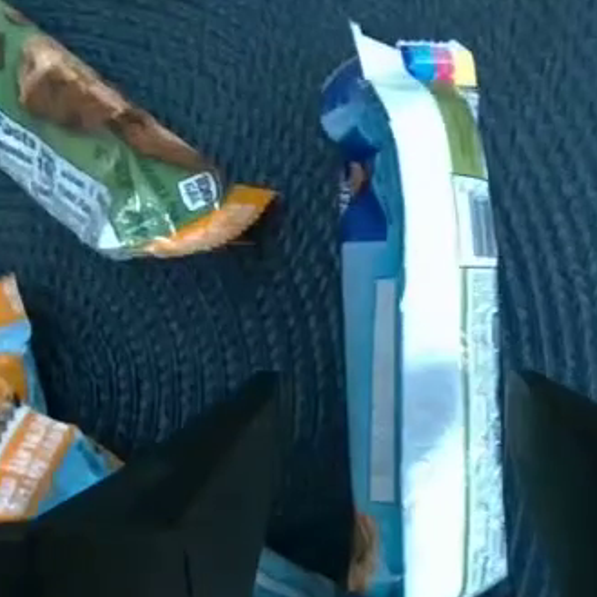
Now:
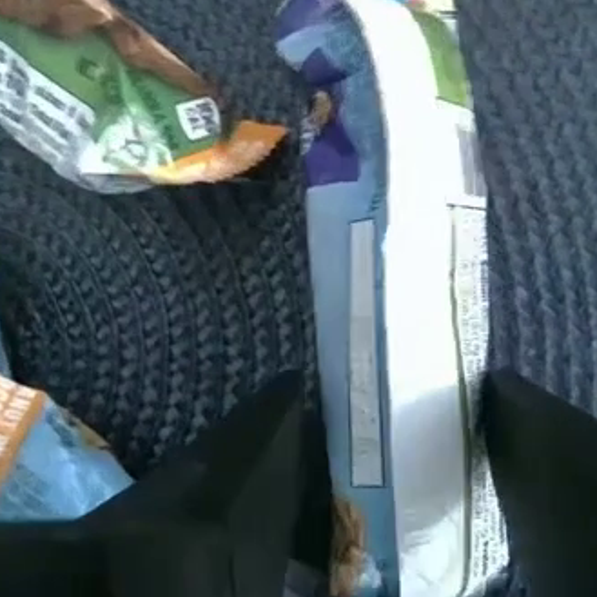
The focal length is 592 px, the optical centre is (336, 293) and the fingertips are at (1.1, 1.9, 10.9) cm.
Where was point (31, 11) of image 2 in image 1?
[56, 109]
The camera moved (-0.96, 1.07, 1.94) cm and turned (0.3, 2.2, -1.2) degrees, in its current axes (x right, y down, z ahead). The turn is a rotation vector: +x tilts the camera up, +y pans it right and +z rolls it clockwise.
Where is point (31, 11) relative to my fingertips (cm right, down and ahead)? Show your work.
In image 1: (56, 109)
Lens distortion: small
Corrected for the turn = (56, 109) rotated by (-0.3, -2.2, 1.2) degrees = (32, 103)
Shift in y = 103 - 11 = 92 px
Pixels from centre = 103 - 293 = -190 px
Depth = (focal length * move down - pixels from centre * move ahead) / shift = (592 * 1.07 - (-190) * 1.94) / 92 = (633.44 - (-368.6)) / 92 = 1002.04 / 92 = 10.9 cm
Right of the camera = (x - centre x) * depth / focal length = (31 - 336) * 10.9 / 592 = -5.6 cm
Down from the camera = (y - centre y) * depth / focal length = (11 - 293) * 10.9 / 592 = -5.2 cm
From the fingertips = (right, down, depth) - fingertips = (-5.6, -5.2, 10.9) - (1.1, 1.9, 10.9) = (-6.7, -7.1, 0.0) cm
Between the fingers? no
